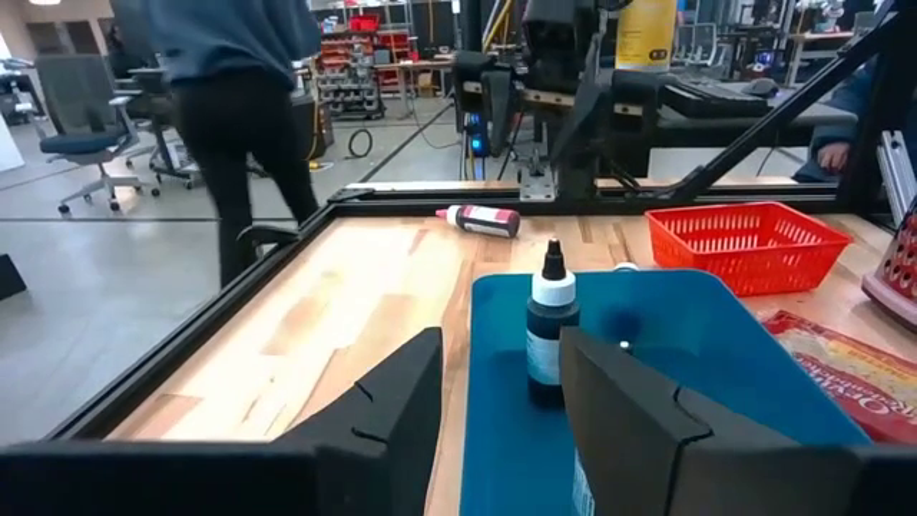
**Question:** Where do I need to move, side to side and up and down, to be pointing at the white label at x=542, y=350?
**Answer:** Go 41 millimeters to the right and 102 millimeters down.

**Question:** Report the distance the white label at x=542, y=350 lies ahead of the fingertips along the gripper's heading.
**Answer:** Around 169 millimeters forward.

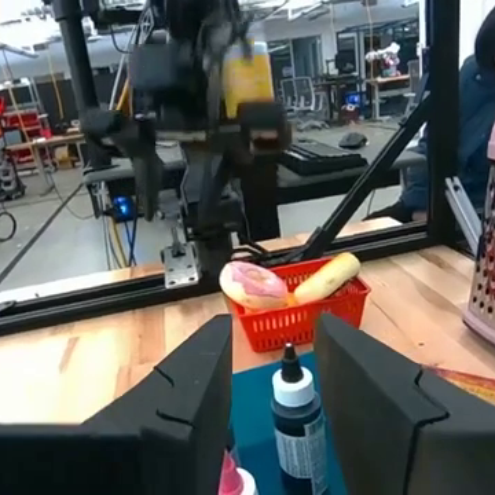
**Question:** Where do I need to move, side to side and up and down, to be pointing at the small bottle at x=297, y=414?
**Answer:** Go 30 millimeters to the right and 145 millimeters down.

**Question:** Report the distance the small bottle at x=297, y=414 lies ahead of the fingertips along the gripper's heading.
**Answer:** Around 142 millimeters forward.

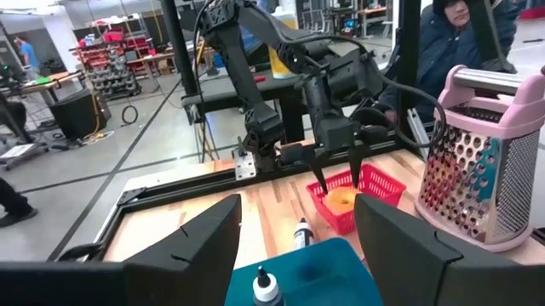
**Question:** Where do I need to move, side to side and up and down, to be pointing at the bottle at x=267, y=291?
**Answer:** Go 19 millimeters to the left and 193 millimeters down.

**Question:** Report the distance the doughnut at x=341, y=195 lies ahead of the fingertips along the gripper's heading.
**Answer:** Around 372 millimeters forward.

